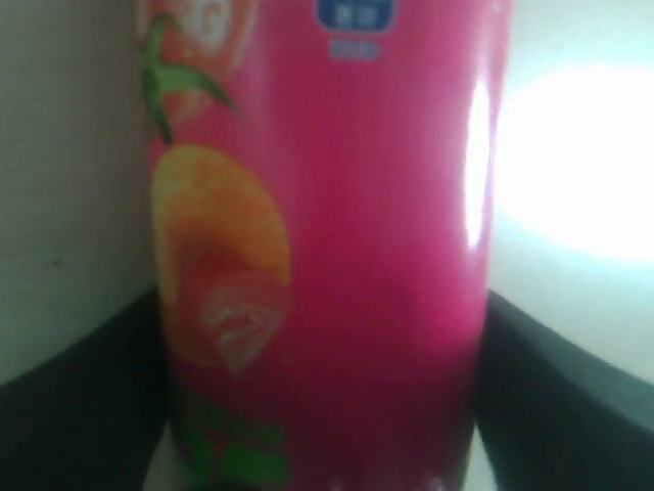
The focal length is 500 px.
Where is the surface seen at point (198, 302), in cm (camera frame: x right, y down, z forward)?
(-2.1, 1.3, 8.4)

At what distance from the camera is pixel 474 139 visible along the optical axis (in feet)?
0.271

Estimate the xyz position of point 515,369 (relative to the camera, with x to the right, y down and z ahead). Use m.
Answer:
(0.033, 0.025, 0.087)

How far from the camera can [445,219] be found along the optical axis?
8.4cm

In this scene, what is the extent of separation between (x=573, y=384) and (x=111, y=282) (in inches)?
3.71

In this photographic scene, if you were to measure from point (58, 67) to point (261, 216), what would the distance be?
0.059 meters

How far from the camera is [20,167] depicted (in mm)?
101

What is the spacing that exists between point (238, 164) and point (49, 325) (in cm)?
6.3

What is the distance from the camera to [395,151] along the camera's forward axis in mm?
78

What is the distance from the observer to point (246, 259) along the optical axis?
80 millimetres

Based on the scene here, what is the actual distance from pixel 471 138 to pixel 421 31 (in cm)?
1.9

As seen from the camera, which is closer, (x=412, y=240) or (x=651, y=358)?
(x=412, y=240)

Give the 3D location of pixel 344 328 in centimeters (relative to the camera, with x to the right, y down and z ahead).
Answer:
(0.3, 1.8, 8.3)

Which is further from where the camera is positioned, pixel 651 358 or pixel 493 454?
pixel 651 358

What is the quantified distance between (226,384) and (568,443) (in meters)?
0.052

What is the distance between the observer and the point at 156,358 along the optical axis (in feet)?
0.303

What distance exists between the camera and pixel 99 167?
0.359 ft

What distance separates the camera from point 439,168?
0.081 m

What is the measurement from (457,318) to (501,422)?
18mm

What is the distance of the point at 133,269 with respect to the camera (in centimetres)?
11.6

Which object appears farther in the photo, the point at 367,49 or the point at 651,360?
the point at 651,360
